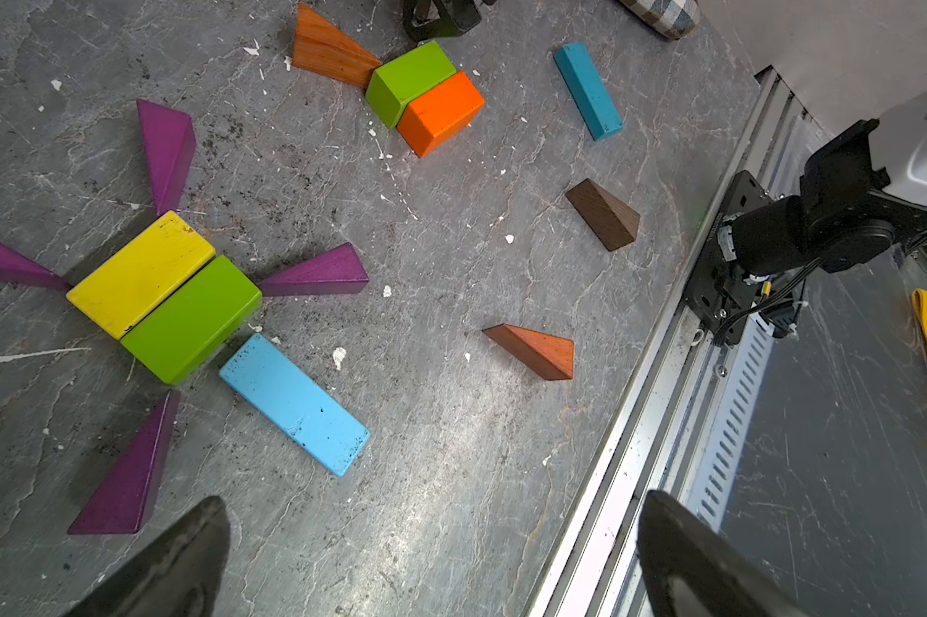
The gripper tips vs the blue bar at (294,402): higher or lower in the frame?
The gripper tips are lower in the frame.

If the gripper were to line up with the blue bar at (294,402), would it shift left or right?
Easy: left.

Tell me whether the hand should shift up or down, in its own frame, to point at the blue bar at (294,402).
It's down.

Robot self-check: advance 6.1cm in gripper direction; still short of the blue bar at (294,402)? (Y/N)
Y

